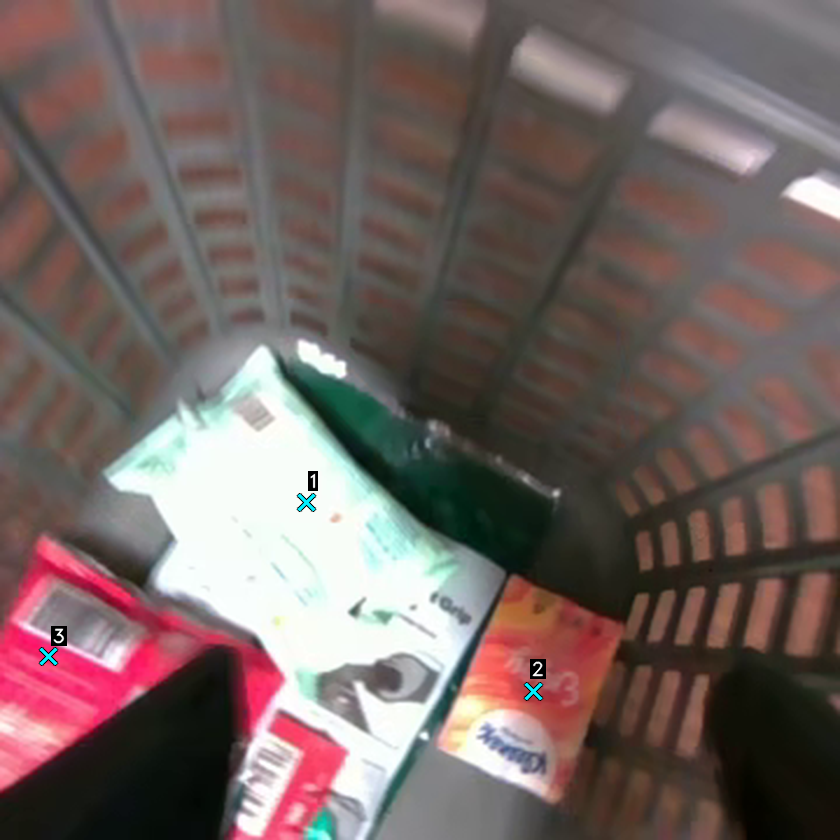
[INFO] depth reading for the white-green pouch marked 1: 0.31 metres
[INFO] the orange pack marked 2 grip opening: 0.05 metres
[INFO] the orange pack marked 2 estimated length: 0.07 metres
